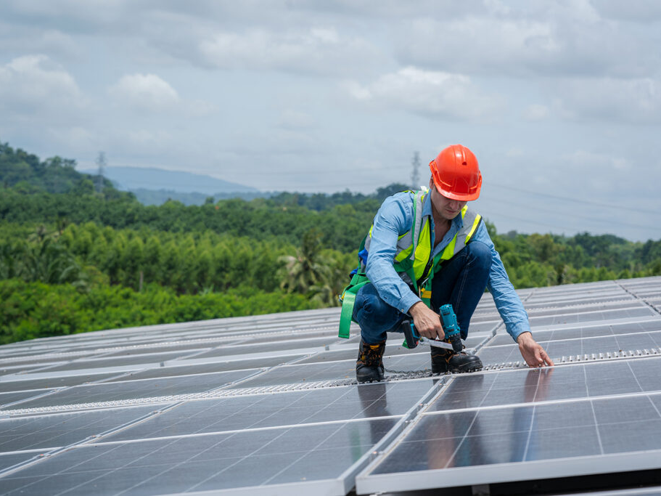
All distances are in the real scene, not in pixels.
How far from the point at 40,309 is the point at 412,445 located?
36252mm

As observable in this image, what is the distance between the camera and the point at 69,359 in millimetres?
10740

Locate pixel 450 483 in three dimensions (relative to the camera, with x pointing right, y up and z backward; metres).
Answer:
(0.42, -0.83, -2.51)

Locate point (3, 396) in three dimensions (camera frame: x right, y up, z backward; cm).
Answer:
(-313, -142, -692)

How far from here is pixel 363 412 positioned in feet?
12.5

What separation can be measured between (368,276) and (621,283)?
1526 centimetres

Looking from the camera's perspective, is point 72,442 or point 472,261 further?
point 472,261

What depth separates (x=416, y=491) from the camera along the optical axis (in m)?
2.90

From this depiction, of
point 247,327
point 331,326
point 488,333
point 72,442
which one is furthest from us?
point 247,327

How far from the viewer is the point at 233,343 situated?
1043 cm

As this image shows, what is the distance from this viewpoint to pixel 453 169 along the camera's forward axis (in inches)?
180

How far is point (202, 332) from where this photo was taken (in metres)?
14.6

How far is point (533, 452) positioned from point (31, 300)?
37.5 meters

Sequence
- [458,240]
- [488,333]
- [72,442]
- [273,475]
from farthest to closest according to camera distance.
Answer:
[488,333] > [458,240] > [72,442] > [273,475]

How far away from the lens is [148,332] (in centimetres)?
1691

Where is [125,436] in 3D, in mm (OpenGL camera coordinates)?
(-1150, -1061, -4059)

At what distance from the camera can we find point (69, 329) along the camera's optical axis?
35.4m

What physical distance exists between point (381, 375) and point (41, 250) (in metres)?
53.3

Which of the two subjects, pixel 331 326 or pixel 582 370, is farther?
pixel 331 326

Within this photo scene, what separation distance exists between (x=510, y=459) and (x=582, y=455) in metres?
0.25

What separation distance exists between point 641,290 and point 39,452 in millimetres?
11866

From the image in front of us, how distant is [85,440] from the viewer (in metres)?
4.12

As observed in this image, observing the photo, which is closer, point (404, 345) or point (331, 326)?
point (404, 345)
